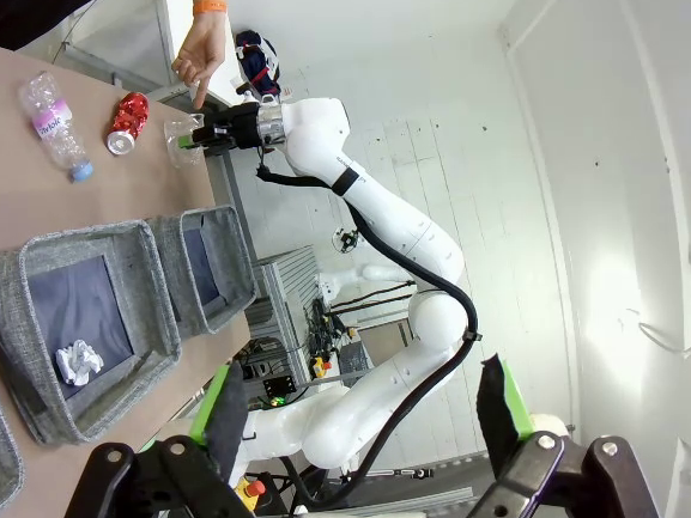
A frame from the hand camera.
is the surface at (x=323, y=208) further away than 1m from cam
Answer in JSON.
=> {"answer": true}
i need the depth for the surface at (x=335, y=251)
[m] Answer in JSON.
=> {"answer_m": 3.464}
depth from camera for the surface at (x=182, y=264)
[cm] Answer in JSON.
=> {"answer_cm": 69.1}
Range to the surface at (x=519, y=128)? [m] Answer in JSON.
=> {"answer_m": 3.273}
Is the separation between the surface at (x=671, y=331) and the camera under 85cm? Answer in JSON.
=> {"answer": false}
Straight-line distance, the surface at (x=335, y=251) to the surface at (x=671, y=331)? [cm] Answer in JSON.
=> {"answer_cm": 248.8}
